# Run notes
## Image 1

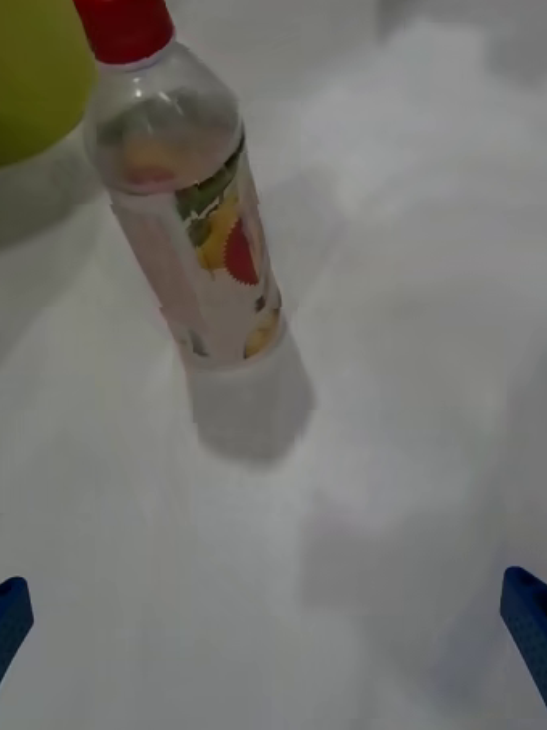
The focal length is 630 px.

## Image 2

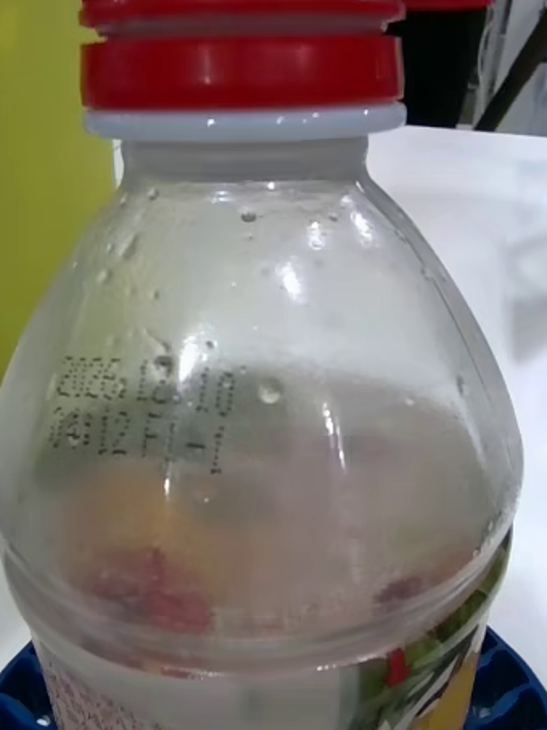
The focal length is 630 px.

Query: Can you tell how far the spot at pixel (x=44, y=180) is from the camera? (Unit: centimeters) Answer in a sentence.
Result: The spot at pixel (x=44, y=180) appears at a camera distance of 28.3 centimetres.
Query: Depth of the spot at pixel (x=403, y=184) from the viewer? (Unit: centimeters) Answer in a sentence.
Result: The distance between the lens and the spot at pixel (x=403, y=184) is 58.0 centimetres.
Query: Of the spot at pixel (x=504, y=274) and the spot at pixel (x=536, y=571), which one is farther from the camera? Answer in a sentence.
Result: From the camera's viewpoint, the farther of the spot at pixel (x=536, y=571) and the spot at pixel (x=504, y=274) is the spot at pixel (x=504, y=274).
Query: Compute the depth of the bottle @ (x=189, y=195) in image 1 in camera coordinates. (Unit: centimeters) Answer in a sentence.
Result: The distance between the lens and the bottle @ (x=189, y=195) in image 1 is 26.8 centimetres.
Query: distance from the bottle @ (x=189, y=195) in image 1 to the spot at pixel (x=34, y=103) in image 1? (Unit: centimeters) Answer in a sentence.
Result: Measured point to point, the bottle @ (x=189, y=195) in image 1 and the spot at pixel (x=34, y=103) in image 1 are 29.4 centimetres apart.
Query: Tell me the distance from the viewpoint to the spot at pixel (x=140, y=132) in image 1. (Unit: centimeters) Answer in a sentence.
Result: The estimated depth of the spot at pixel (x=140, y=132) in image 1 from the camera is 25.1 centimetres.
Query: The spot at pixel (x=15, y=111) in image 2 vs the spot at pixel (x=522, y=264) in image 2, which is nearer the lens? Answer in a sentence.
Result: The spot at pixel (x=15, y=111) in image 2 and the spot at pixel (x=522, y=264) in image 2 differ in depth, and the closer of them is the spot at pixel (x=15, y=111) in image 2.
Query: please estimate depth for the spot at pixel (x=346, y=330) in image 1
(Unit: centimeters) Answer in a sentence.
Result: The spot at pixel (x=346, y=330) in image 1 appears at a camera distance of 38.2 centimetres.
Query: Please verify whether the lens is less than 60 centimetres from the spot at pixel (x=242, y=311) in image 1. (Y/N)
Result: Y.
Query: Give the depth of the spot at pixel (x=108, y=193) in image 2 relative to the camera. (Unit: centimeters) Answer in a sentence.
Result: The spot at pixel (x=108, y=193) in image 2 lies at roughly 32.5 centimetres from the camera.
